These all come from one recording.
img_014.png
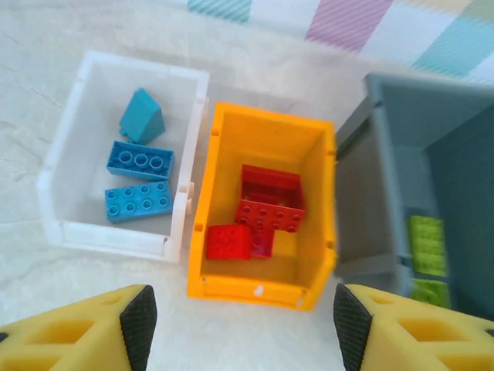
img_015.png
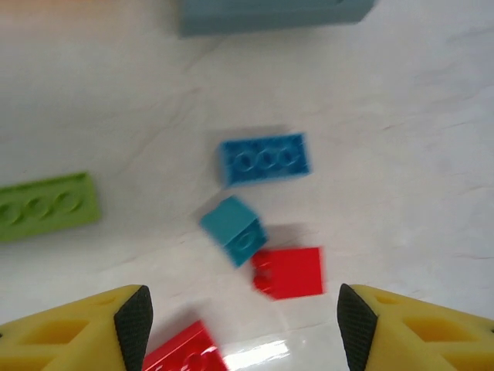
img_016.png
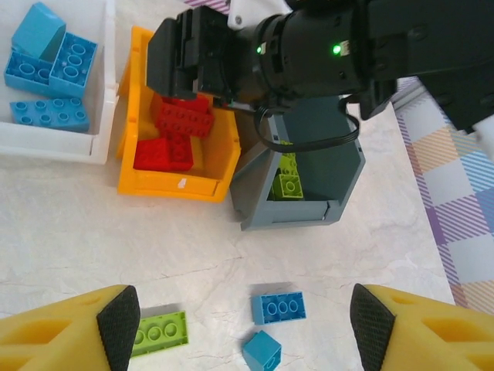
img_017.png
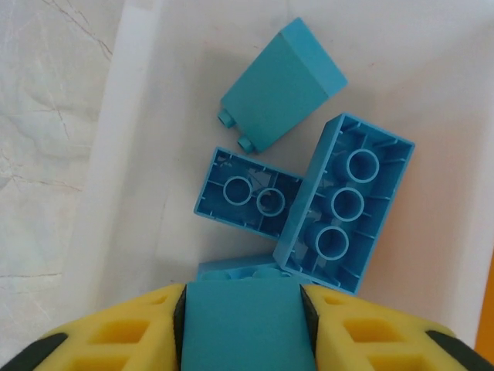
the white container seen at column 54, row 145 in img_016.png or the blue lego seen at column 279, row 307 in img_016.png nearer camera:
the white container
